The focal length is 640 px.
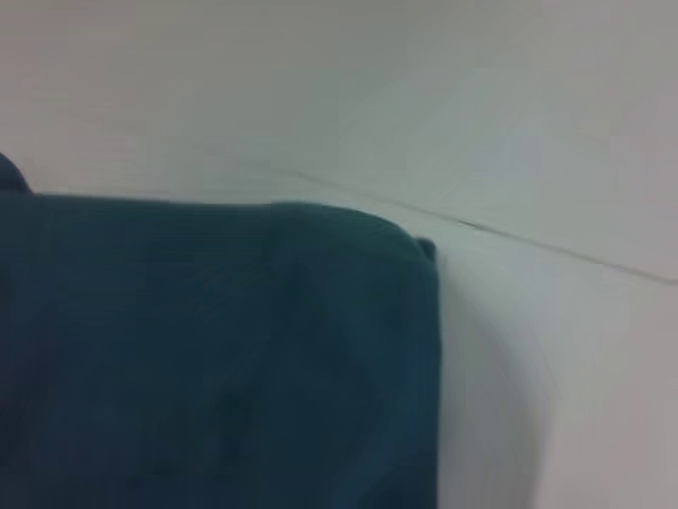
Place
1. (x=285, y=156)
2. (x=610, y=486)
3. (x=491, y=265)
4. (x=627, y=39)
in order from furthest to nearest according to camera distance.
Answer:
(x=627, y=39), (x=285, y=156), (x=491, y=265), (x=610, y=486)

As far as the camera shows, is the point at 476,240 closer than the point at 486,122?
Yes

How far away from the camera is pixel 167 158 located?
0.414 metres

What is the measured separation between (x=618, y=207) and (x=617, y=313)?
0.082 metres

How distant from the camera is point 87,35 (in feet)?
1.716

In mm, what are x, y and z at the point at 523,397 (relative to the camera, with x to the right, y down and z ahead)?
(82, 64, 296)

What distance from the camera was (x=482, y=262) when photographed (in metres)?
0.352

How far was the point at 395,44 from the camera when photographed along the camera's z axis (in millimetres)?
513

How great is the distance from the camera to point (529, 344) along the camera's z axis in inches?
12.41

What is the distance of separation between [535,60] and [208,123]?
0.252 m

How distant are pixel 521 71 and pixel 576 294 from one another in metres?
0.217

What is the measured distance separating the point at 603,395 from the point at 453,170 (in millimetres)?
168

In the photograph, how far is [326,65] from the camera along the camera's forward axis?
1.613 feet

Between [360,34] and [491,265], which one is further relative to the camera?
[360,34]

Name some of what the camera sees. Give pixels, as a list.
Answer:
- shirt (213, 362)

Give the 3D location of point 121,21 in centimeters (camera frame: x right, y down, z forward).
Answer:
(-18.6, -19.5, 54.0)

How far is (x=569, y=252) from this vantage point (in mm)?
357

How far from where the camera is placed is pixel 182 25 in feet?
1.750
